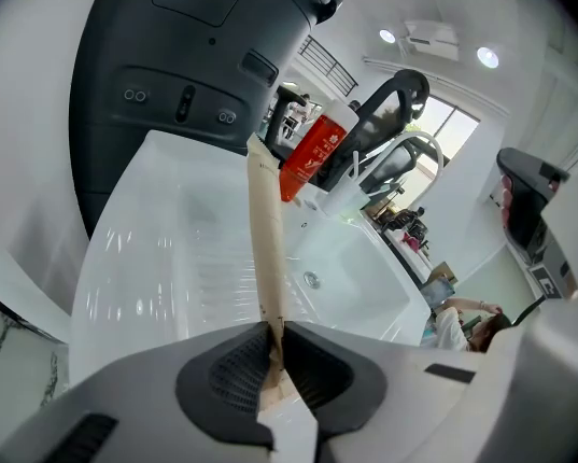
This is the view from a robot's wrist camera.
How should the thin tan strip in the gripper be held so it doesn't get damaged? Gently, without bending or creasing it
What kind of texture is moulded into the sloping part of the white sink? Parallel ridges
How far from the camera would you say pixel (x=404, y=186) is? ~3.953 m
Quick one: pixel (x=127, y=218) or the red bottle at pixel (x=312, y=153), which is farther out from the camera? the red bottle at pixel (x=312, y=153)
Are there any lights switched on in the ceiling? Yes, round ceiling lights are glowing.
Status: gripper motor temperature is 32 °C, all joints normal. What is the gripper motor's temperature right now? The gripper motor is at 32 °C.
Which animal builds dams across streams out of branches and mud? Beavers build dams out of branches and mud.
